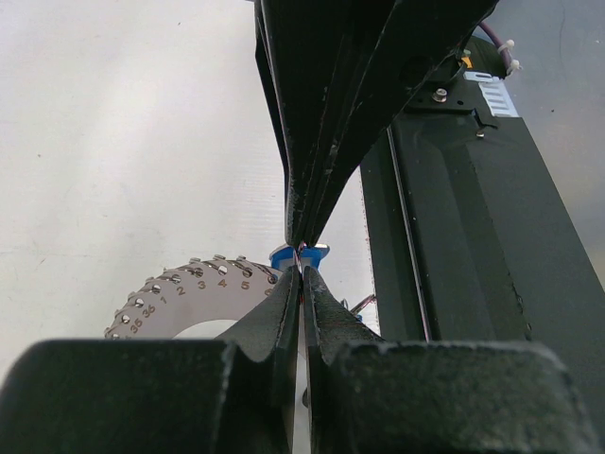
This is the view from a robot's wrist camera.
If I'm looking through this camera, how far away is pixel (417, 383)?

approximately 3.2 cm

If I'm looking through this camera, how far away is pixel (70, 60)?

approximately 35.4 cm

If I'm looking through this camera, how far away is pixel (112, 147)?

approximately 30.0 cm

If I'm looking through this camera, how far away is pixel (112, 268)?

approximately 24.5 cm

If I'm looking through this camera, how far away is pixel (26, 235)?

approximately 25.2 cm

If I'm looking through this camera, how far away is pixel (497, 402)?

approximately 3.1 cm

